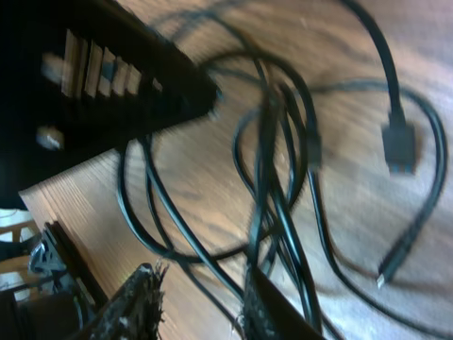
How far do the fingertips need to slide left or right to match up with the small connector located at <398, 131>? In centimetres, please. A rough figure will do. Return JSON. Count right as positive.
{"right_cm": 11}
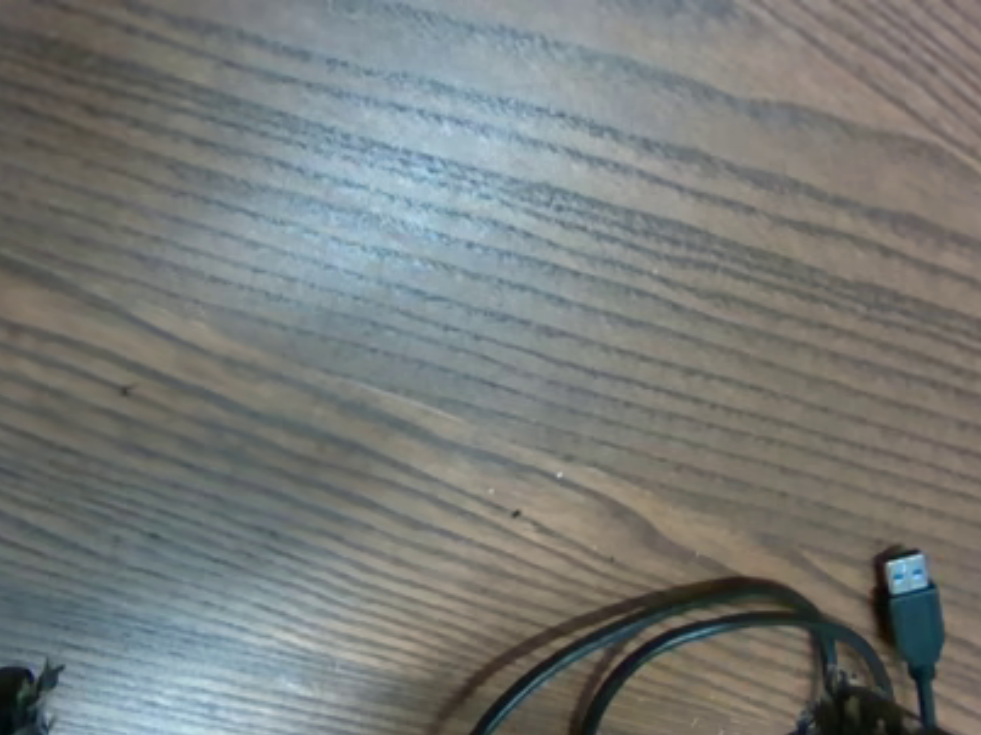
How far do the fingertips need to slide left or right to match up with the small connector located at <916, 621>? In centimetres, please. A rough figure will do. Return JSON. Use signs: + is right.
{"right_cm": 16}
